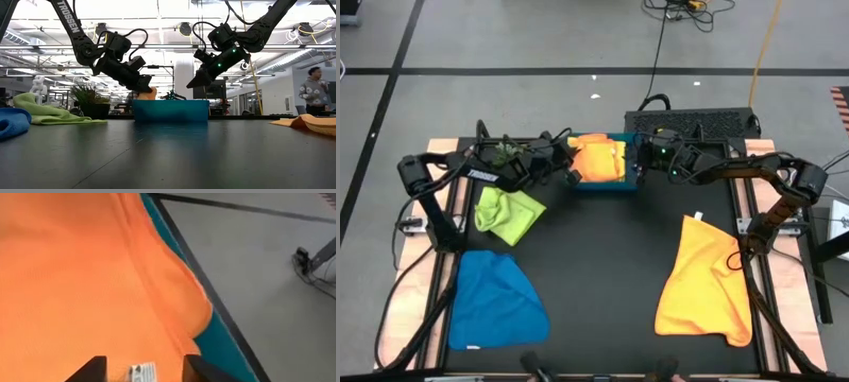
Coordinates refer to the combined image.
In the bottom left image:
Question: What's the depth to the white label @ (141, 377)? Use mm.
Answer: About 208 mm from the camera.

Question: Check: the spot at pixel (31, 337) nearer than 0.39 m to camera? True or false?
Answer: True.

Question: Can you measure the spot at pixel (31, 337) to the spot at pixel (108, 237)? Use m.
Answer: Approximately 0.094 m.

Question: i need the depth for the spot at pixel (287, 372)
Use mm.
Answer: I'd estimate 1778 mm.

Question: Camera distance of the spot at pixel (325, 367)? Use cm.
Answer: Looks like 195.5 cm.

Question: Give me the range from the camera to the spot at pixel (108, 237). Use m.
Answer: Maybe 0.246 m.

